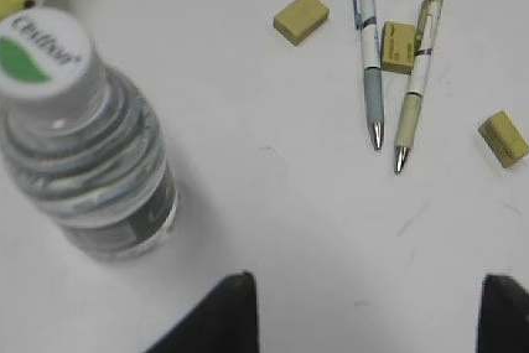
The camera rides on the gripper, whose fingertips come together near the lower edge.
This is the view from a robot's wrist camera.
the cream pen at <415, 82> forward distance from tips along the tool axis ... 28.9 cm
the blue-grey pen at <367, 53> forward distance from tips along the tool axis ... 29.8 cm
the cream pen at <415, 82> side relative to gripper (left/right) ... right
